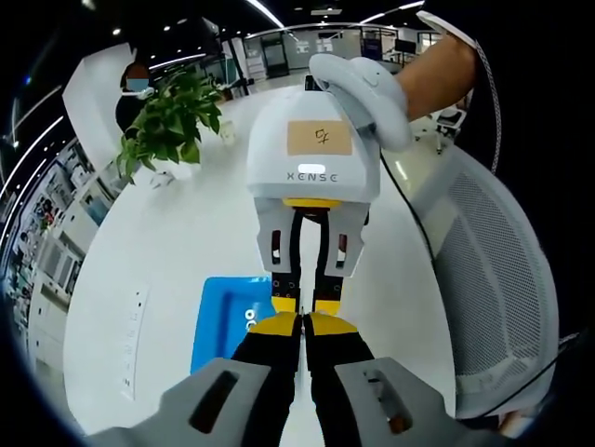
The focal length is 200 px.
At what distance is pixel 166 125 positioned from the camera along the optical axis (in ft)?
1.209

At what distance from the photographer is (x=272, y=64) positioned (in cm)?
415.8

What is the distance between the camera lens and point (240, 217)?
0.416m

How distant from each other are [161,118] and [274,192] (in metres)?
0.553

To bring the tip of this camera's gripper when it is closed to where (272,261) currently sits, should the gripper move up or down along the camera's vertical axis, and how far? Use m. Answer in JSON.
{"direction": "up", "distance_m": 0.030}

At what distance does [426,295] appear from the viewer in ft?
0.812

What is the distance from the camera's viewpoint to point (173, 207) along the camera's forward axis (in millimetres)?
493

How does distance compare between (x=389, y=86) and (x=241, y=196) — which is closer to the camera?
(x=389, y=86)

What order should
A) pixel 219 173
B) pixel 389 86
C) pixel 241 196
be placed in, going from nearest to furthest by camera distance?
pixel 389 86 → pixel 241 196 → pixel 219 173

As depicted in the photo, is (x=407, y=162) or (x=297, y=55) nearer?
(x=407, y=162)

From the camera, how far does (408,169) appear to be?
1568 millimetres

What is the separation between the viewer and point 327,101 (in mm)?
73

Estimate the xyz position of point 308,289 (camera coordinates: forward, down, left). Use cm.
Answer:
(29.4, 10.0, -1.1)

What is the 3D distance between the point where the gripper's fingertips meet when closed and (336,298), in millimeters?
42

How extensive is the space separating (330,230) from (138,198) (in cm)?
81.6

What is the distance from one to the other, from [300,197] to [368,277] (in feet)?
0.833

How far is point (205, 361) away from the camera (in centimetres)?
20.7

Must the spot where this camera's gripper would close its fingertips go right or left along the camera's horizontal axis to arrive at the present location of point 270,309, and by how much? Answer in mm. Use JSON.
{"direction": "left", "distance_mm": 51}

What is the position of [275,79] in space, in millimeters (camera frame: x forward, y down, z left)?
(4394, -4061, 717)

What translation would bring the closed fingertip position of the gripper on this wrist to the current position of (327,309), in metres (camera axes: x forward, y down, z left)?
(0.034, 0.011, -0.018)

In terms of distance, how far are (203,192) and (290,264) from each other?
46.4cm

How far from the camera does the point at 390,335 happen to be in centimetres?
22.4

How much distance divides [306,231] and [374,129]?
0.959ft

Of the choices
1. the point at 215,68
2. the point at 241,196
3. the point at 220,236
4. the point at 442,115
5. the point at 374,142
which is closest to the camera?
the point at 374,142

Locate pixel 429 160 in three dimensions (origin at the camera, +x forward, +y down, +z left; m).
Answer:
(1.612, -0.650, -1.309)

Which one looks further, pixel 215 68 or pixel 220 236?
pixel 215 68

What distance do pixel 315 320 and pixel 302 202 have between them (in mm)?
66
